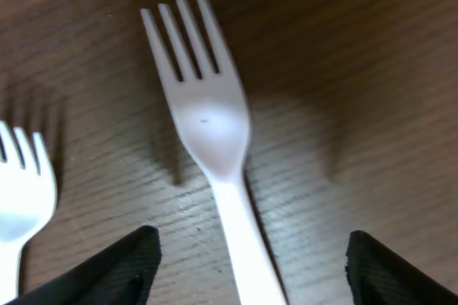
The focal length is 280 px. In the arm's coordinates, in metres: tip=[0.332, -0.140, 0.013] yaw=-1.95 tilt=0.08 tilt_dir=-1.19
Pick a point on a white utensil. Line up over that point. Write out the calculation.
White utensil: at (18, 176)
Going straight down, the gripper lands at: (248, 208)
Gap right in the image: about -0.089 m
Gap up in the image: about 0.016 m
Image right, in the arm's axes = (cos(yaw), sin(yaw)) = (cos(-1.95), sin(-1.95)) = (-0.370, -0.929)
Image up, in the arm's axes = (-sin(yaw), cos(yaw)) = (0.929, -0.370)
Move = gap right * image right + gap up * image up = -0.089 * (-0.370, -0.929) + 0.016 * (0.929, -0.370) = (0.048, 0.077) m
New position = tip + move = (0.332, -0.140) + (0.048, 0.077) = (0.380, -0.063) m
Length of the move = sqrt(0.048^2 + 0.077^2) = 0.091 m
Lined up before moving (within 0.02 m)? 0.091 >= 0.02, so no
